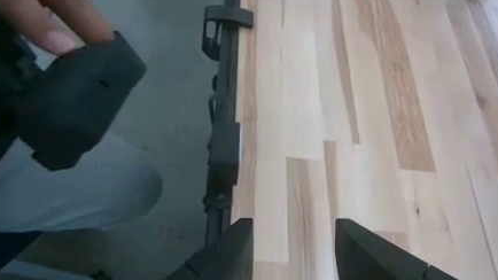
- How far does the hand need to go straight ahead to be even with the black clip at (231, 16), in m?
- 0.403m
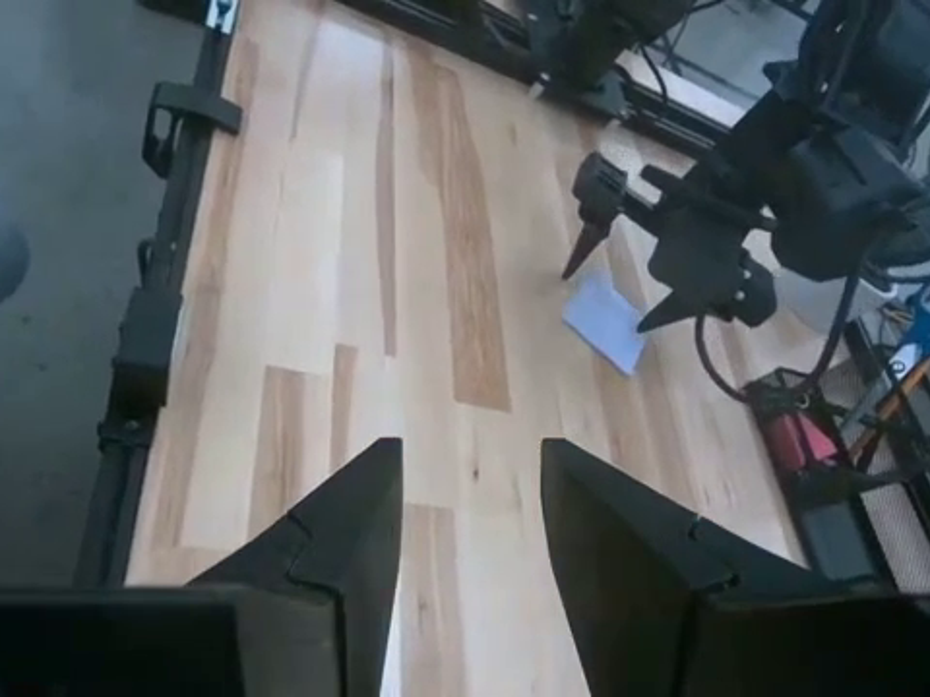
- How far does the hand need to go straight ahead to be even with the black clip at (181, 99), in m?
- 0.379m
